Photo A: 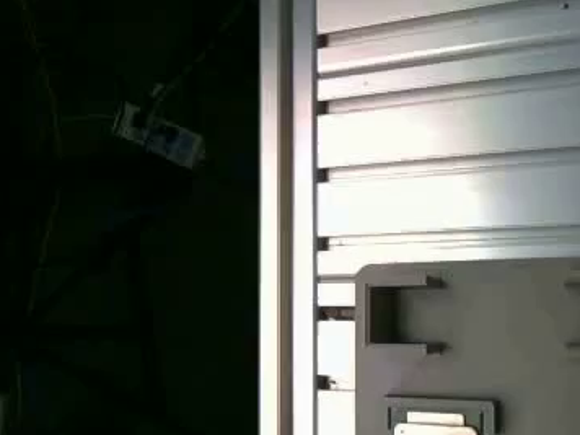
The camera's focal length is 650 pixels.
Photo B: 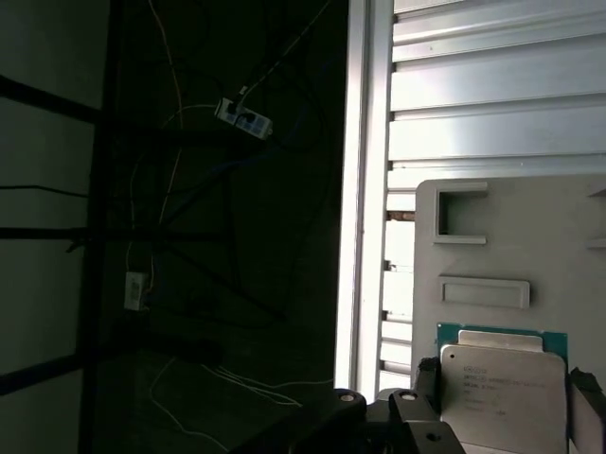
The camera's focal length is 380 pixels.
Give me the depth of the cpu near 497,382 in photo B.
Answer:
0.5 ft.
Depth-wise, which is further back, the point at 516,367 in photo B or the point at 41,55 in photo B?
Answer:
The point at 41,55 in photo B.
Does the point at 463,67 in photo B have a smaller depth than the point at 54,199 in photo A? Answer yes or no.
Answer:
Yes.
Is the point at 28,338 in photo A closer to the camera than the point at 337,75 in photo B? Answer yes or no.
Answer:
No.
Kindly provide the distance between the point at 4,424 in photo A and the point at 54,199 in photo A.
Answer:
1.7 ft.
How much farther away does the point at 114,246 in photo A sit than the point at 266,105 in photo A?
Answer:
3.2 ft.
